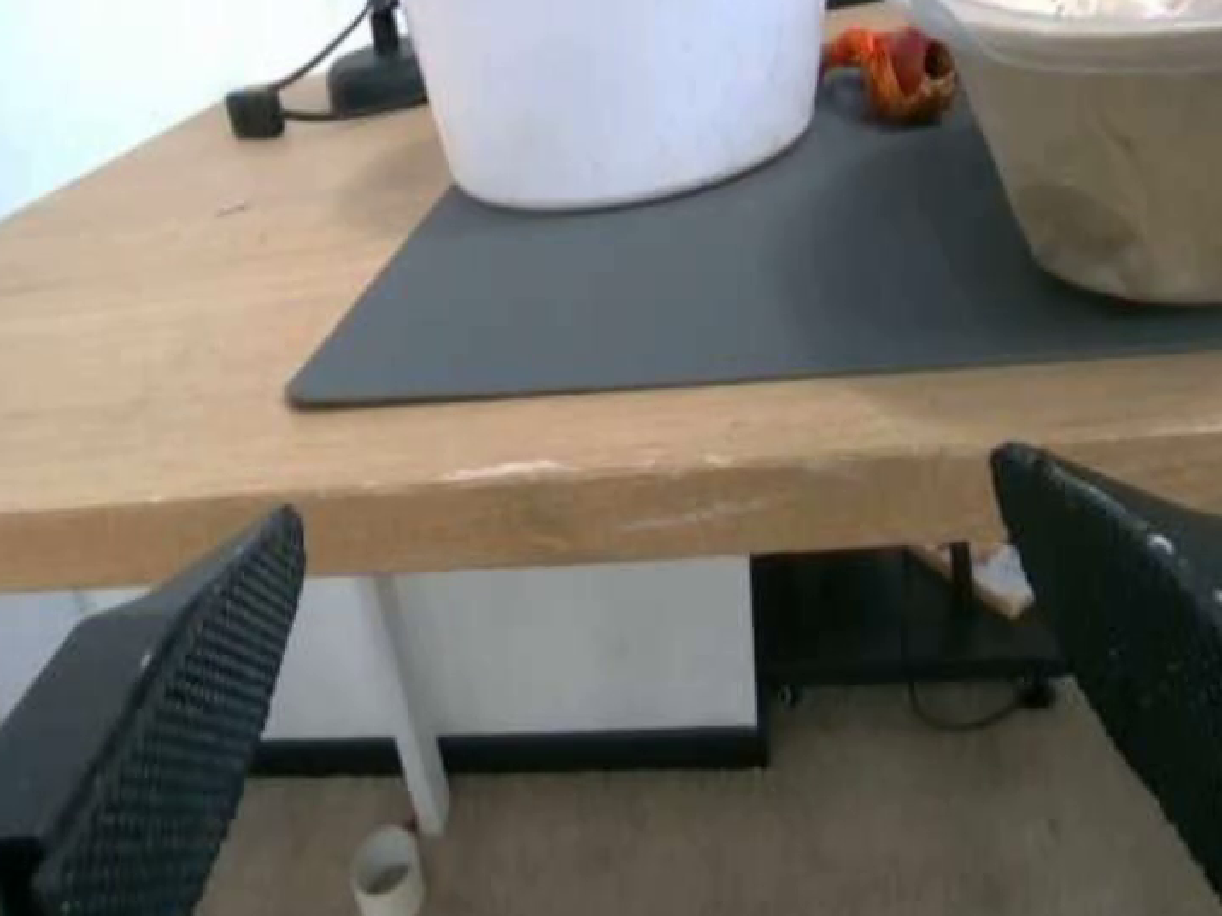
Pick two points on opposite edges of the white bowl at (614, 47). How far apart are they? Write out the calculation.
Real span ≈ 17.7 cm
Edges: (426, 81), (823, 10)
Span in the image = √((823 - 426)² + (81 - 10)²) = 403 px
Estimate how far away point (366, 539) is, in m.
0.22
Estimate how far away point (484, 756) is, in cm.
115.5
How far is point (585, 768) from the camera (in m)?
1.14
